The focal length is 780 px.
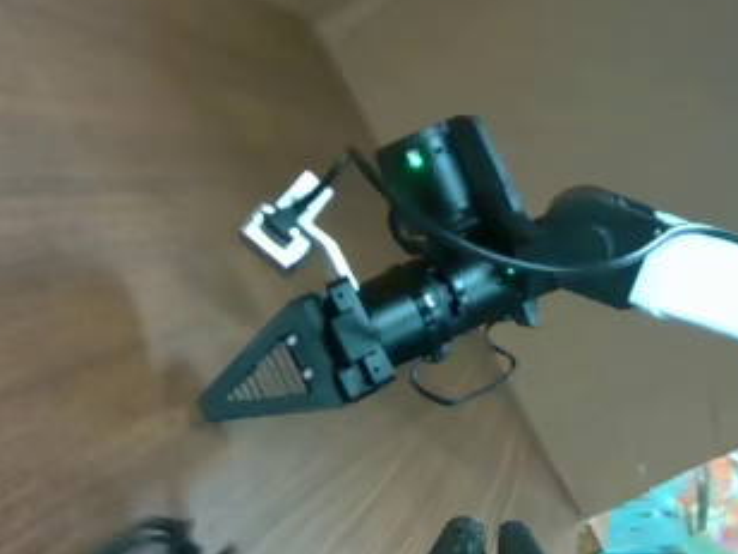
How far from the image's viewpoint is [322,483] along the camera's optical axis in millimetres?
558

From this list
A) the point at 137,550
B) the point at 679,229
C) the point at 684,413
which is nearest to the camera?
the point at 137,550

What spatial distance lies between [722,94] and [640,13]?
0.143 m

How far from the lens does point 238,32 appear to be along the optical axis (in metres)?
0.828

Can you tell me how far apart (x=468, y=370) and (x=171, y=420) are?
1.732ft

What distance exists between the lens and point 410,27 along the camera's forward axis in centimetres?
102.5

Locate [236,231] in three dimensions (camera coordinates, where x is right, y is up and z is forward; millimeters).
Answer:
(-100, 35, 628)

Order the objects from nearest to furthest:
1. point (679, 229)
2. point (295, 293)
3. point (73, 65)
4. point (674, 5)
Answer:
point (679, 229)
point (73, 65)
point (295, 293)
point (674, 5)

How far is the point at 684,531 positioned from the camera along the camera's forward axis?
2.344 metres

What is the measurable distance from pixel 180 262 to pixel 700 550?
7.568ft

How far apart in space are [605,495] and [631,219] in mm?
719

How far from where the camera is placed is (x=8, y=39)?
0.509m

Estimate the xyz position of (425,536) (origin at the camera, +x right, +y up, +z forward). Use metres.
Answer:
(0.048, -0.215, 0.646)

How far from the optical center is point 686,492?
7.660 ft

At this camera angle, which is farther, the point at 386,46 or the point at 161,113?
the point at 386,46

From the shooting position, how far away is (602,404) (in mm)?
1018

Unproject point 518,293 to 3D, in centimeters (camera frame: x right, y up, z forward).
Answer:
(9.3, -1.0, 46.9)

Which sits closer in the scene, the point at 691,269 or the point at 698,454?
the point at 691,269

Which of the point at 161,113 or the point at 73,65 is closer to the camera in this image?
the point at 73,65

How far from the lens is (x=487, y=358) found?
102.2 cm

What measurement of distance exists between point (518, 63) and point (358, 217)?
31.2 cm

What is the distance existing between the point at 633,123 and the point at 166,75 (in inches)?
22.41

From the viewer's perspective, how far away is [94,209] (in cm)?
50.0
